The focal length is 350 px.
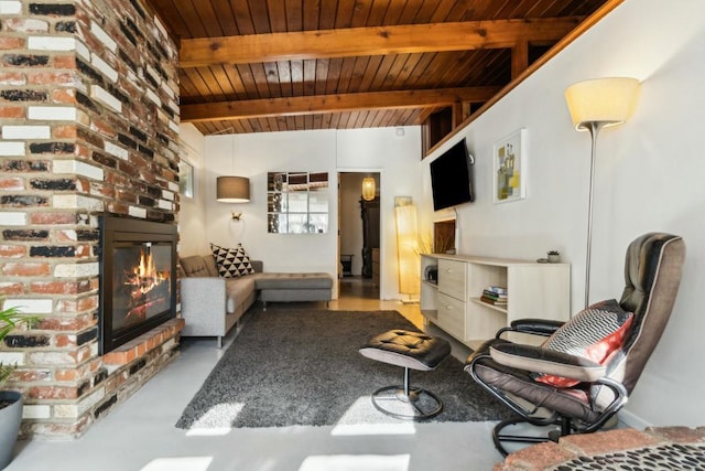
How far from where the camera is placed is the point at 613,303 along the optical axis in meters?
1.57

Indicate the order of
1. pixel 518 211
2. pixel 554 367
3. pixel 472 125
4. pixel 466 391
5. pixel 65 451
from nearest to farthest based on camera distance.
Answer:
1. pixel 554 367
2. pixel 65 451
3. pixel 466 391
4. pixel 518 211
5. pixel 472 125

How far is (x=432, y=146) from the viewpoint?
5449 mm

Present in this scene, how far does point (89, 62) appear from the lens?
6.20 ft

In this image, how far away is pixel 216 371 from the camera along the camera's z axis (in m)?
2.64

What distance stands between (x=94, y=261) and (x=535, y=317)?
8.73 feet

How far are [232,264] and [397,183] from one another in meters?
2.91

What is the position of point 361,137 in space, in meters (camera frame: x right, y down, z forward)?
(0.16, -1.65, 5.89)

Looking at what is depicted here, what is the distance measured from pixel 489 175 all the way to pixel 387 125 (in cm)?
275

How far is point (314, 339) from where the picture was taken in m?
3.49

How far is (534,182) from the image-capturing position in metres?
2.71

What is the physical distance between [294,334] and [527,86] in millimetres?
3099

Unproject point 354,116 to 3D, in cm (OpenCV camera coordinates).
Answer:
(2, -179, 529)

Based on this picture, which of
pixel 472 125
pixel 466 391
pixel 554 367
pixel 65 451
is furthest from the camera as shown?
pixel 472 125

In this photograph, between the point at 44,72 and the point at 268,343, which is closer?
the point at 44,72

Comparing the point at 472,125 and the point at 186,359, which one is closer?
the point at 186,359

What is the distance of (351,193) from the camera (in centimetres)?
969

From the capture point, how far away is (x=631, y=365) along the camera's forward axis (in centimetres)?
138

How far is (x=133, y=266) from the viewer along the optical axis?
231 centimetres

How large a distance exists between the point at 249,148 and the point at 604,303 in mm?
5435

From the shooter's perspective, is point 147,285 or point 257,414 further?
point 147,285

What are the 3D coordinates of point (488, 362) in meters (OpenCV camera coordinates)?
(0.63, 0.58, 1.62)

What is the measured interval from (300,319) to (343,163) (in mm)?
2753
